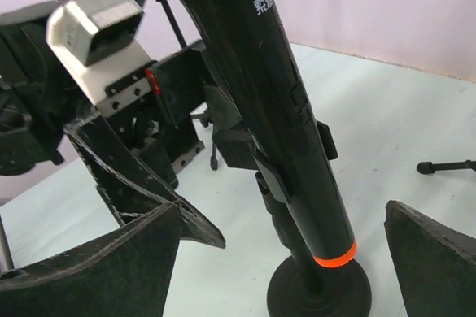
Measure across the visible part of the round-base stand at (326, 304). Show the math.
True span ≈ 10.8 cm
Endpoints: (266, 301), (370, 307)
Span in pixels = √((370 − 266)² + (307 − 301)²) = 104 px
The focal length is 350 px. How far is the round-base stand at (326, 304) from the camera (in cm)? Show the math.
Depth = focal length × true span / span in pixels = 350 × 10.8 / 104 = 36.3 cm
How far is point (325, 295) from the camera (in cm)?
35.9
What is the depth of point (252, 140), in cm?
19.5
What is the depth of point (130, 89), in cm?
25.4
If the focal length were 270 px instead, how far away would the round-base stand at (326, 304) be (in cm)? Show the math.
Depth = focal length × true span / span in pixels = 270 × 10.8 / 104 = 28.0 cm
